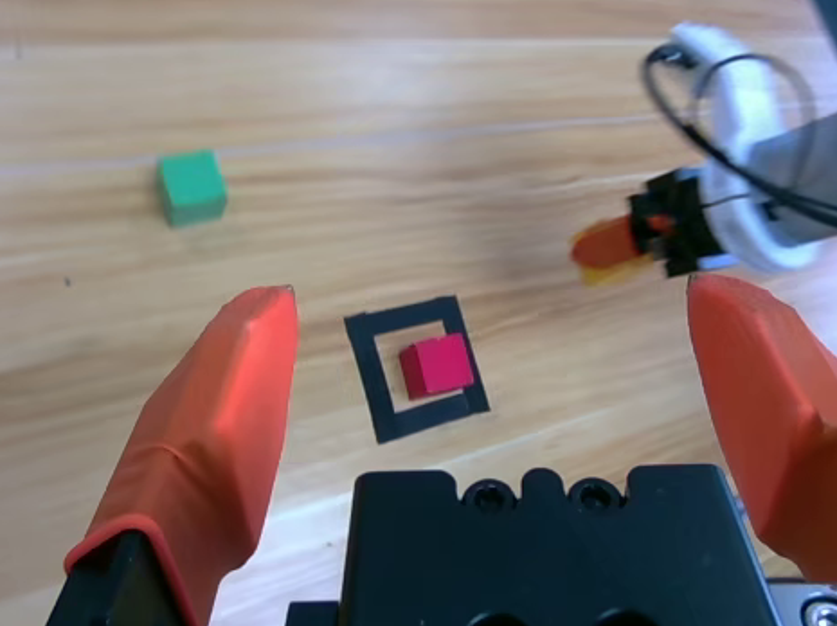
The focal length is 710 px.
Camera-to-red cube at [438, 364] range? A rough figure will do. Approximately 21 inches
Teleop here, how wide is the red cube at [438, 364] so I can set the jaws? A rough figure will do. Approximately 2 inches
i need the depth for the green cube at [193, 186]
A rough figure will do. Approximately 20 inches
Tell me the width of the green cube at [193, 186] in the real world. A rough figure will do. Approximately 2 inches
